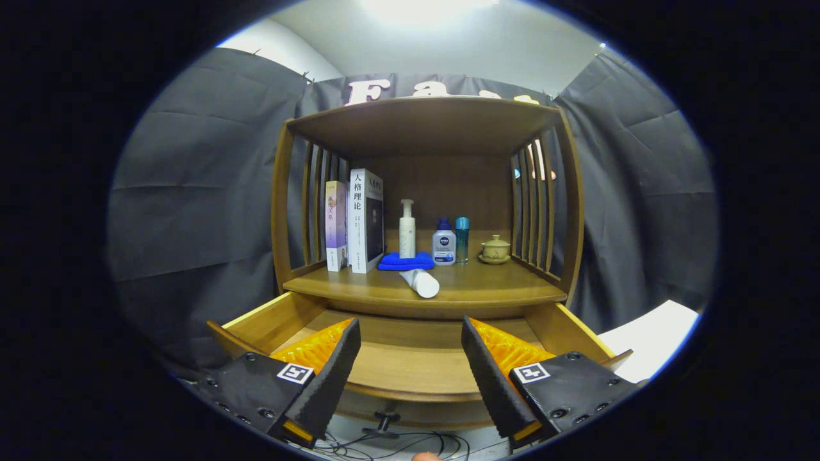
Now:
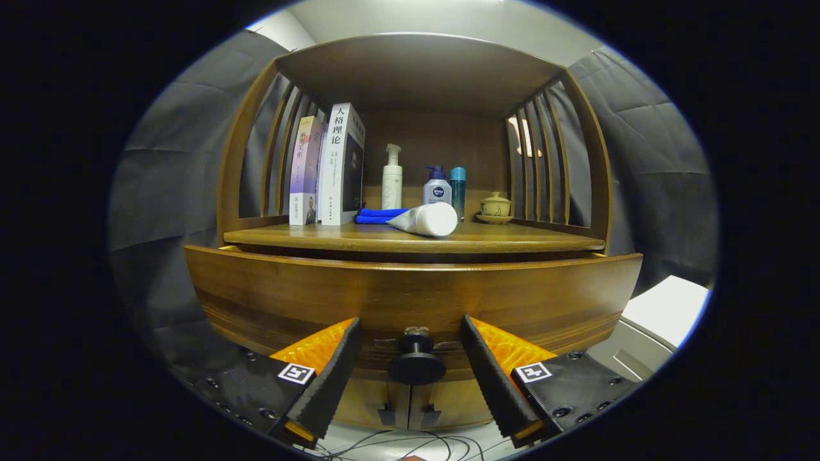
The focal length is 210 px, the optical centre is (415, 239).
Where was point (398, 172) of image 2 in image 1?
[411, 224]
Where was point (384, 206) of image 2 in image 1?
[401, 252]
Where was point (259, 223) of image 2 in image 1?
[305, 271]
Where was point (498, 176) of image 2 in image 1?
[503, 212]
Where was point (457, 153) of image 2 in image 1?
[466, 194]
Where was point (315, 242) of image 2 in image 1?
[348, 298]
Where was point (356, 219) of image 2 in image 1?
[378, 266]
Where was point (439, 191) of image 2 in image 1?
[445, 240]
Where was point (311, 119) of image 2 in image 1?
[335, 184]
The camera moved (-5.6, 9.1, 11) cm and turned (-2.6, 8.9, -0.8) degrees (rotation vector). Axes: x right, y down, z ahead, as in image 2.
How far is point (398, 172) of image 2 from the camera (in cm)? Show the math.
Match in image 1: (411, 224)
Lens distortion: too large to triangulate
Depth: about 43.2 cm
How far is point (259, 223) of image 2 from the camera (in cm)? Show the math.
Match in image 1: (305, 271)
Lens distortion: too large to triangulate
Depth: about 27.9 cm
